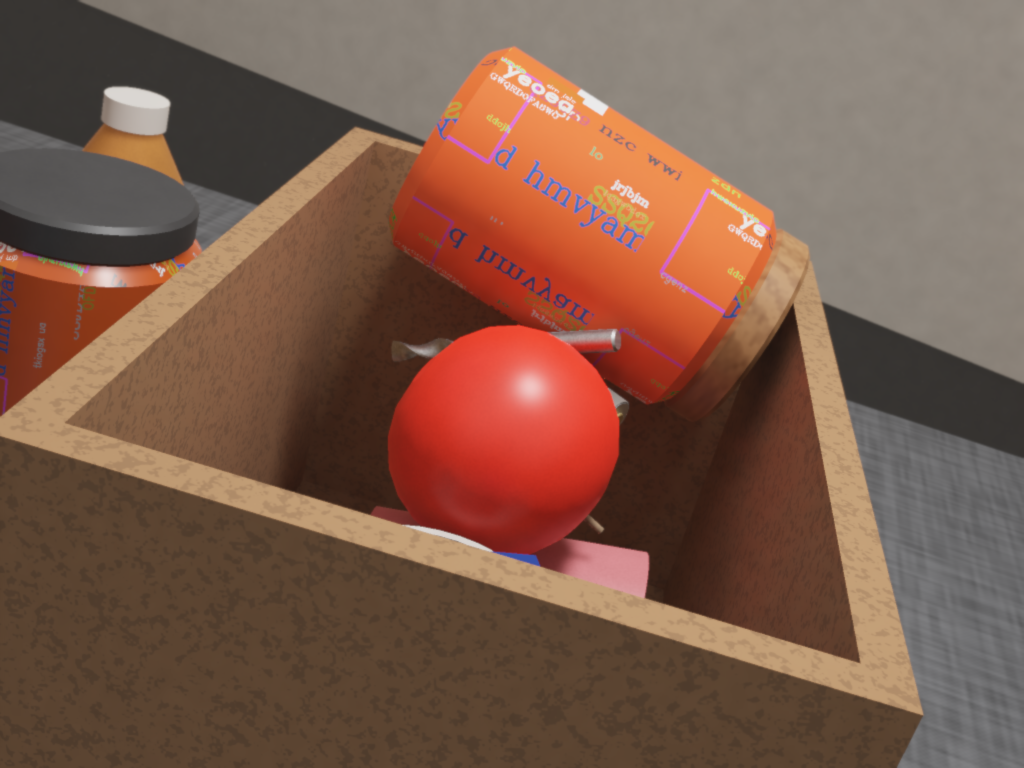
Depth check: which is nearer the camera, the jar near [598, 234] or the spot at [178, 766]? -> the spot at [178, 766]
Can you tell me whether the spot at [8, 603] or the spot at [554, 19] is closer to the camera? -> the spot at [8, 603]
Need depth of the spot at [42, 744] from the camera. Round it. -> 29 centimetres
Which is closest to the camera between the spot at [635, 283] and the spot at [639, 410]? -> the spot at [635, 283]
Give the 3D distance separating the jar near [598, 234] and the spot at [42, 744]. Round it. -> 24 centimetres
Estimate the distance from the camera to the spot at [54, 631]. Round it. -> 28 centimetres
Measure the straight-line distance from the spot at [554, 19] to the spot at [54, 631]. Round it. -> 318 centimetres
